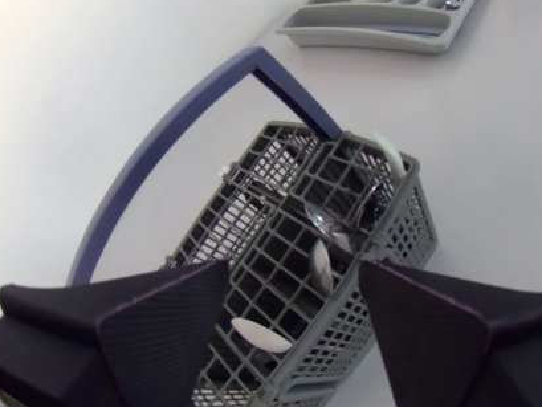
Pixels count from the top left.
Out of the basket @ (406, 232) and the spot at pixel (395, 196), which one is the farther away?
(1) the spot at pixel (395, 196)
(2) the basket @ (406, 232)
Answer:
2
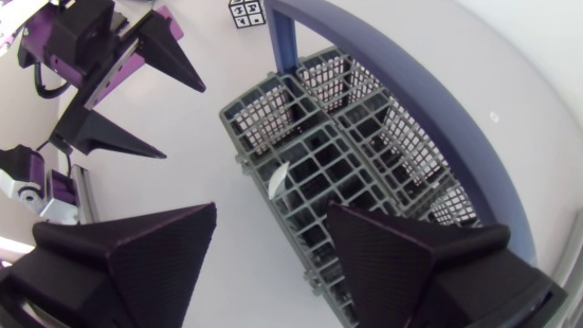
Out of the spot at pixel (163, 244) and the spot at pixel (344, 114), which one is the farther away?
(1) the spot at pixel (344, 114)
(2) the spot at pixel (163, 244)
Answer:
1
